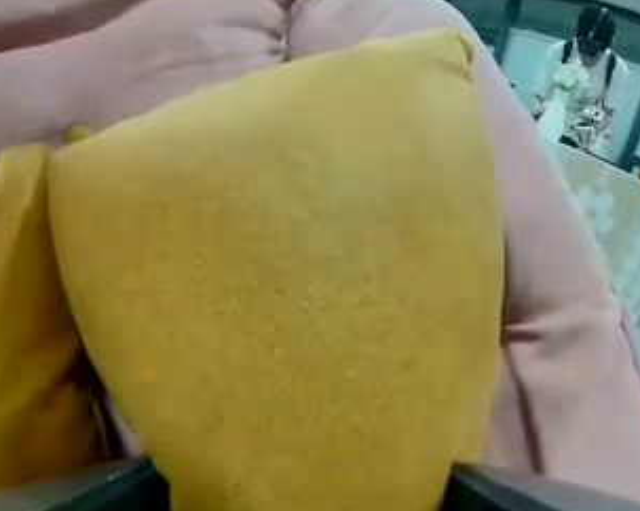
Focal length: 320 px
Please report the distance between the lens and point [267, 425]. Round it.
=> 6cm
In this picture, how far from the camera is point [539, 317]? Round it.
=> 17cm
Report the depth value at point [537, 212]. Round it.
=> 17cm
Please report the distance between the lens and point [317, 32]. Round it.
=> 21cm
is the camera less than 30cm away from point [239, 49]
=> yes
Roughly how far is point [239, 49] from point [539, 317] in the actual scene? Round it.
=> 24cm
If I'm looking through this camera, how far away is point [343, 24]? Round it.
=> 21cm
